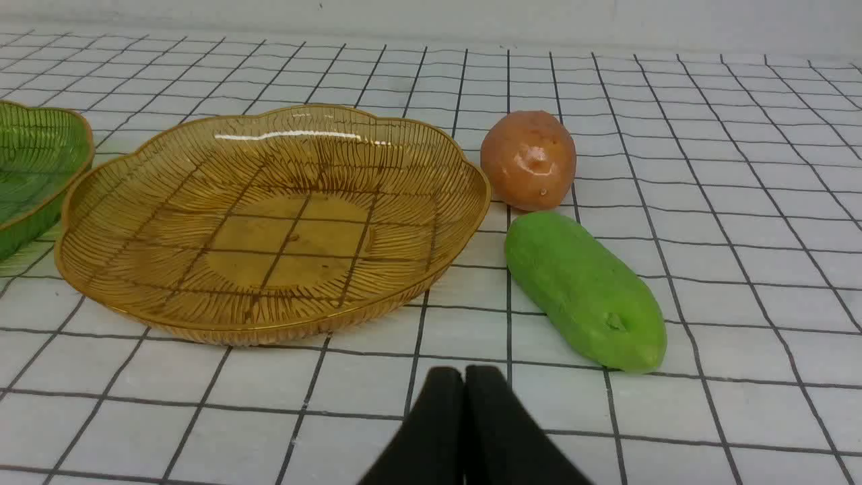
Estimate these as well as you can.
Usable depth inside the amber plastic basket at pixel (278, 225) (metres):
0.038
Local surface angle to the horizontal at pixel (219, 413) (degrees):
0
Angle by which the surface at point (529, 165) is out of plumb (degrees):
34
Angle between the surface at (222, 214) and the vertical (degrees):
88
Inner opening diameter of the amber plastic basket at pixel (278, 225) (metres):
0.234
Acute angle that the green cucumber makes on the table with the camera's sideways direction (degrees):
67
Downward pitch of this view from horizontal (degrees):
35
